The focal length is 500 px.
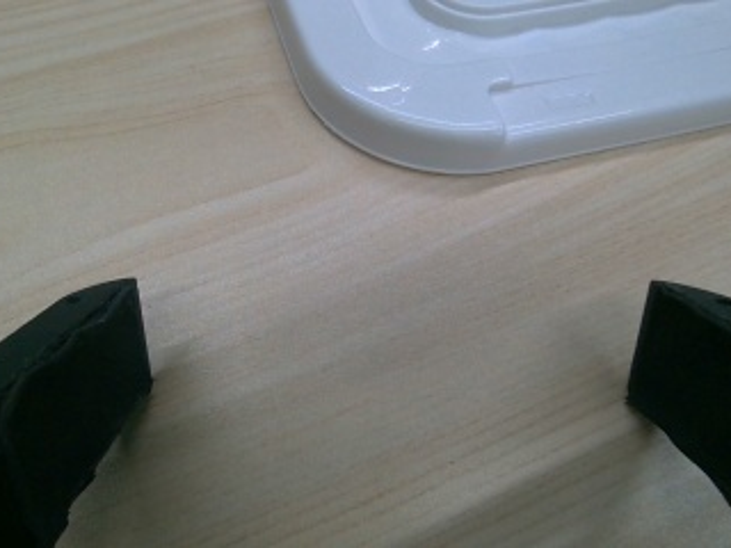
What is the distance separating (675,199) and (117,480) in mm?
135

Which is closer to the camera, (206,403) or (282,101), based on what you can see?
(206,403)

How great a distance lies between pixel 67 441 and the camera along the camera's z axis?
0.064m

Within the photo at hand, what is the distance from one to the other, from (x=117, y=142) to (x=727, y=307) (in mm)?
131

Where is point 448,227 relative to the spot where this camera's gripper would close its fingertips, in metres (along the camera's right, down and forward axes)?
(0.014, -0.018, 0.001)

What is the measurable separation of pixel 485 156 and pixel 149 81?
0.300 feet

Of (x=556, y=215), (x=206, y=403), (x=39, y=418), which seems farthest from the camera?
(x=556, y=215)

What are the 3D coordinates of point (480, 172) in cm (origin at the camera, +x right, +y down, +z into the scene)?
(2.7, -2.4, 12.0)

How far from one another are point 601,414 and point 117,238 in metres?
0.109

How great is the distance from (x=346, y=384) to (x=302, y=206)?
0.142 ft

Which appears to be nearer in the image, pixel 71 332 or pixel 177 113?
pixel 71 332

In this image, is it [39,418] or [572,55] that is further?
[572,55]

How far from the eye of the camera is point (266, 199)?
0.116m

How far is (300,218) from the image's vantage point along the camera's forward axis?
0.375 ft

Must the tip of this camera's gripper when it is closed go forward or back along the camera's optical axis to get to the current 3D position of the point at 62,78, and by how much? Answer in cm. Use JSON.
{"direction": "forward", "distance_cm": 1.8}

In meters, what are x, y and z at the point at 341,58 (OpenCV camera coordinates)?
(-0.006, -0.052, 0.120)

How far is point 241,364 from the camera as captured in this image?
9.8 centimetres

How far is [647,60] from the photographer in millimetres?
128

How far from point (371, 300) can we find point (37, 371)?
6.3 centimetres

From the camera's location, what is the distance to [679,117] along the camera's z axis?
125 millimetres

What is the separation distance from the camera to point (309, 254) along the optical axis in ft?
0.361

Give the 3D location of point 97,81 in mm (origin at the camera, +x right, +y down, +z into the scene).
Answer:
(-73, -53, 132)

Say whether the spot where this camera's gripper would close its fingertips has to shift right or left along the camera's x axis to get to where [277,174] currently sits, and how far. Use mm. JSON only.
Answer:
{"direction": "left", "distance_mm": 26}

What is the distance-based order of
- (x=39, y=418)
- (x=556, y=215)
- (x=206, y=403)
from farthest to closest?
(x=556, y=215), (x=206, y=403), (x=39, y=418)

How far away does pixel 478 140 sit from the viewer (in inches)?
4.46

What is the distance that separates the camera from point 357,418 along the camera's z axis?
9.5 centimetres

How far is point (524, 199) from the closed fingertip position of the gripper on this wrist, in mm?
42
